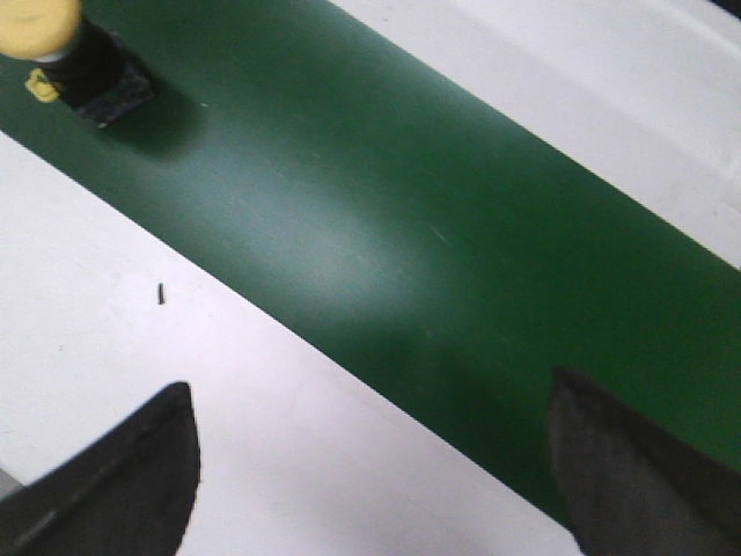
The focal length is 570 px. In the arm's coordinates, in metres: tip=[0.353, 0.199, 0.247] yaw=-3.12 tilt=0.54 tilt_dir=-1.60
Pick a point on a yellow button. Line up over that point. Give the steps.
Yellow button: pixel (37, 28)
Going straight down, the gripper lands at: (371, 391)
Gap right in the image: about -0.118 m
Gap up in the image: about 0.135 m
Image right, in the arm's axes = (cos(yaw), sin(yaw)) = (cos(-3.12), sin(-3.12)) = (-1.000, -0.022)
Image up, in the arm's axes = (-sin(yaw), cos(yaw)) = (0.022, -1.000)
Move = gap right * image right + gap up * image up = -0.118 * (-1.000, -0.022) + 0.135 * (0.022, -1.000) = (0.121, -0.132) m
Goal = tip + move = (0.353, 0.199) + (0.121, -0.132) = (0.474, 0.067) m
Distance to move = sqrt(0.121^2 + (-0.132)^2) = 0.179 m
Lined up to begin with (within 0.02 m)? 0.179 >= 0.02, so no
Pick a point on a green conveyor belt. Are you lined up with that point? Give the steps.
Green conveyor belt: pixel (433, 246)
Going straight down, the gripper lands at: (371, 391)
Gap right in the image: about 0.033 m
Gap up in the image: about 0.069 m
Image right, in the arm's axes = (cos(yaw), sin(yaw)) = (cos(-3.12), sin(-3.12)) = (-1.000, -0.022)
Image up, in the arm's axes = (-sin(yaw), cos(yaw)) = (0.022, -1.000)
Move = gap right * image right + gap up * image up = 0.033 * (-1.000, -0.022) + 0.069 * (0.022, -1.000) = (-0.031, -0.070) m
Goal = tip + move = (0.353, 0.199) + (-0.031, -0.070) = (0.322, 0.129) m
Distance to move = sqrt((-0.031)^2 + (-0.070)^2) = 0.077 m
Lined up (within 0.02 m)? 0.077 >= 0.02, so no
